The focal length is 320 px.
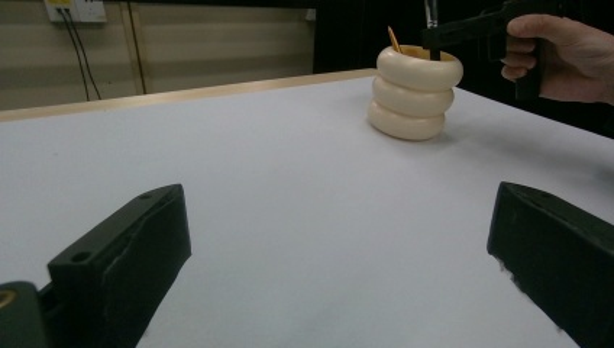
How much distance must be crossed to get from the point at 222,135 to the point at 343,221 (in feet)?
0.603

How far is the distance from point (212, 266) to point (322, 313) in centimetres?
7.8

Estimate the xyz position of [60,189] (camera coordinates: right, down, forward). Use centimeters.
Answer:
(-20.2, 1.2, 25.5)

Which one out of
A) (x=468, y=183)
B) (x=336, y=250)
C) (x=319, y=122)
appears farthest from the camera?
(x=319, y=122)

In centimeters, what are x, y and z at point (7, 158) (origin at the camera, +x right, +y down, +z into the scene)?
(-27.0, -1.4, 28.2)

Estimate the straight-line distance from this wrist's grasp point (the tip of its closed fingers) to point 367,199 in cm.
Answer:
18.0

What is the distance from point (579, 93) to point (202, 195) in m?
0.406

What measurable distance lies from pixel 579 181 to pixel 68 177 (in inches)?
20.60

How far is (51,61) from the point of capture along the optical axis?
1148mm

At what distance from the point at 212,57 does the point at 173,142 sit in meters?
1.353

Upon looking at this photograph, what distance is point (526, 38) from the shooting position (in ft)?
1.108

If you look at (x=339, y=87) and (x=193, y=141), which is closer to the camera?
(x=193, y=141)

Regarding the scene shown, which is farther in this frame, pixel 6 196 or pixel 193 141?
pixel 193 141

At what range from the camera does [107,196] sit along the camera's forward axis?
0.831 ft

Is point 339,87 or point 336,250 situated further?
point 339,87

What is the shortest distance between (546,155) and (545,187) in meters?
0.092

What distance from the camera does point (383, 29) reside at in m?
1.397

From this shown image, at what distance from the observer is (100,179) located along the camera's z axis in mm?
271

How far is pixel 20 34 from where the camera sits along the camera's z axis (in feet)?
3.509

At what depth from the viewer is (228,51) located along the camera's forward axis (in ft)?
5.139

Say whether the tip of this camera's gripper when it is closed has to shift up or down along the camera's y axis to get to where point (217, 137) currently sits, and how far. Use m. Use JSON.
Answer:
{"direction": "up", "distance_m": 0.050}

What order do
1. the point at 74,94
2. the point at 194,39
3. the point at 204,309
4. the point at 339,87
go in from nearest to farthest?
the point at 204,309 < the point at 339,87 < the point at 74,94 < the point at 194,39

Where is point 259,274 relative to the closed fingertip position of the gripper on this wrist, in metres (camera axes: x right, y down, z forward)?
(-0.040, 0.058, 0.092)

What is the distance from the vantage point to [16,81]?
3.670ft

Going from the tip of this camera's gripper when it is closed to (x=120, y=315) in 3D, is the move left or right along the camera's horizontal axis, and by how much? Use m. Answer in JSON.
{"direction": "left", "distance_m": 0.045}

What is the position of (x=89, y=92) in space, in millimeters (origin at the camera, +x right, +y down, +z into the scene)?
(-890, -336, 1272)

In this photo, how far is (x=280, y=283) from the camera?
20.1cm
